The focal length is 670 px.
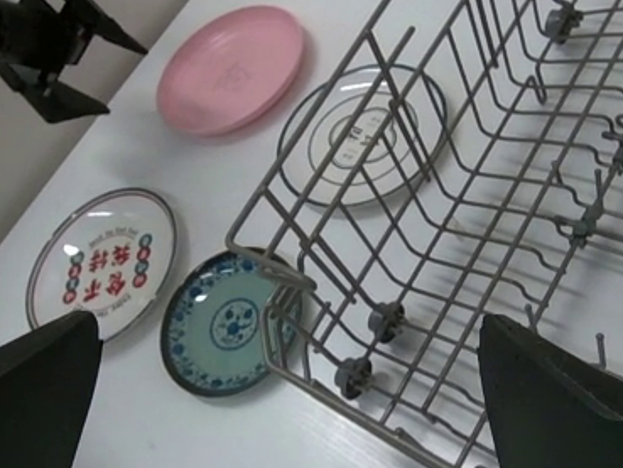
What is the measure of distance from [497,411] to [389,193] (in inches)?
19.56

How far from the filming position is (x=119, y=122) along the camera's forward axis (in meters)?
0.870

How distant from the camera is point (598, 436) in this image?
0.087 metres

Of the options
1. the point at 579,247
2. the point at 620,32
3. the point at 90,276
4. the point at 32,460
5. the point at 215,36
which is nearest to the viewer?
the point at 32,460

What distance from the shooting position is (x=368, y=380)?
1.711 ft

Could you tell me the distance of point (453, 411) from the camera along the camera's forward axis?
0.488 m

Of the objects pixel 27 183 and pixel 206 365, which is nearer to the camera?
pixel 206 365

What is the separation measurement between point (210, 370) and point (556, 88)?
39.6 centimetres

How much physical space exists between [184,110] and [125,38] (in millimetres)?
157

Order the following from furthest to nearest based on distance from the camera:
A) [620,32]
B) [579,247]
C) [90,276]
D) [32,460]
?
1. [90,276]
2. [620,32]
3. [579,247]
4. [32,460]

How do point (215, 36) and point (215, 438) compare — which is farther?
point (215, 36)

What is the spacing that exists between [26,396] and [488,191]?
520mm

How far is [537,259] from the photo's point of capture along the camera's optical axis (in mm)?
520

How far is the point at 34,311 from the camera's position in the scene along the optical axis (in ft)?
2.424

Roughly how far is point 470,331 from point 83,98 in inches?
18.72

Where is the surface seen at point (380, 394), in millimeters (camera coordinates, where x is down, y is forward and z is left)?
(128, 526, -55)

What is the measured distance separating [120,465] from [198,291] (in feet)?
0.578

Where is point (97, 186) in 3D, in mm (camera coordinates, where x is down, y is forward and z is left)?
(-59, 821, 266)

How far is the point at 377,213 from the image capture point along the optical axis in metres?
0.624

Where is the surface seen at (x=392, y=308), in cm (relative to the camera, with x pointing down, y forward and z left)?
(6.0, 53.9, -6.6)

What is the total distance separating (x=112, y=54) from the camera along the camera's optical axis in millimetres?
904

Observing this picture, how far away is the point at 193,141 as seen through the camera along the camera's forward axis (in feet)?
2.587

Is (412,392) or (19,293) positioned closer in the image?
(412,392)
